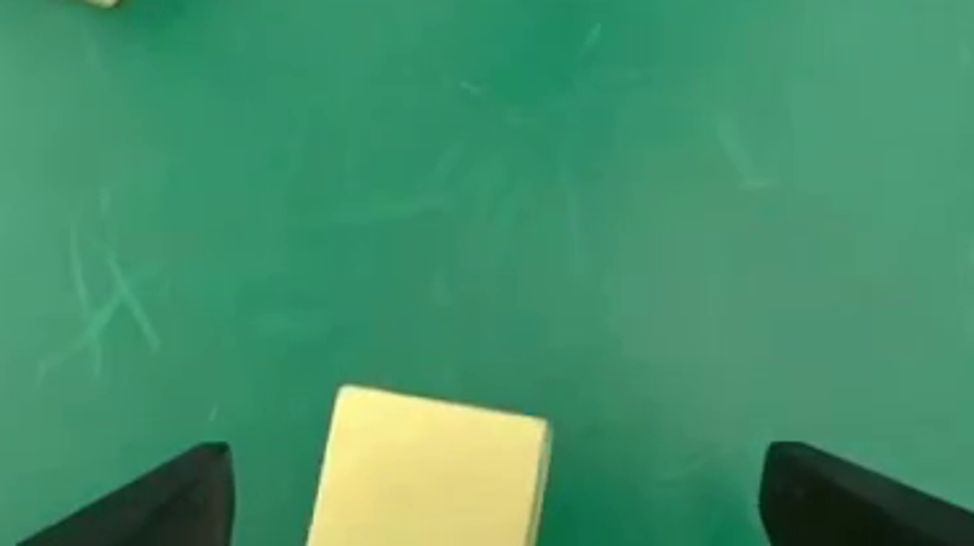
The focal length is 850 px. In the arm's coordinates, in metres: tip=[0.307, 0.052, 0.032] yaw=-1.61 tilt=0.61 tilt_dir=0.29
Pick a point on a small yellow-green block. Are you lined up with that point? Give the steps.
Small yellow-green block: pixel (426, 505)
Going straight down, the gripper lands at: (513, 481)
Offset right in the image ~ -0.013 m
Offset up in the image ~ -0.004 m
Image right, in the arm's axes = (cos(yaw), sin(yaw)) = (cos(-1.61), sin(-1.61)) = (-0.039, -0.999)
Image up, in the arm's axes = (-sin(yaw), cos(yaw)) = (0.999, -0.039)
Move = offset right * image right + offset up * image up = -0.013 * (-0.039, -0.999) + (-0.004) * (0.999, -0.039) = (-0.003, 0.013) m
Goal = tip + move = (0.307, 0.052) + (-0.003, 0.013) = (0.304, 0.065) m
Distance to move = sqrt((-0.003)**2 + 0.013**2) = 0.013 m
Lined up (within 0.02 m)? 0.013 < 0.02, so yes
